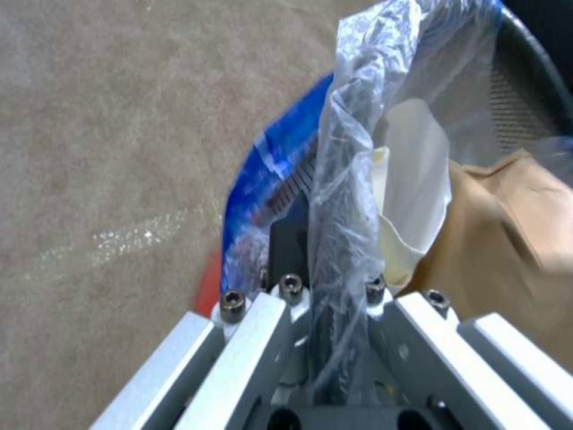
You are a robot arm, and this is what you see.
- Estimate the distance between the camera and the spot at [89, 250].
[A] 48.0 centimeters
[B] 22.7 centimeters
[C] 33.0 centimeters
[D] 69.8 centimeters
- [A] 48.0 centimeters
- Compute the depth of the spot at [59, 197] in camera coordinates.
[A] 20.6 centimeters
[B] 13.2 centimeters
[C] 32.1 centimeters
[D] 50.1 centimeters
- [D] 50.1 centimeters
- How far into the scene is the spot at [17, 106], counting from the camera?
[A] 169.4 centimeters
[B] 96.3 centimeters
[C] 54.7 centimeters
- [C] 54.7 centimeters
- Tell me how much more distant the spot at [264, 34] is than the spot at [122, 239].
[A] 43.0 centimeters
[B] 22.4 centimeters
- [A] 43.0 centimeters
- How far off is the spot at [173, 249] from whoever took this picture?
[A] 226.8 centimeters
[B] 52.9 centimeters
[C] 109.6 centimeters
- [B] 52.9 centimeters
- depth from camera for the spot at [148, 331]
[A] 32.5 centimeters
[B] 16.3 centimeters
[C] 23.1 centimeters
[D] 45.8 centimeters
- [D] 45.8 centimeters
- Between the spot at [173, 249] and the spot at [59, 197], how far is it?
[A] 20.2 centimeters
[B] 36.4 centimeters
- [A] 20.2 centimeters
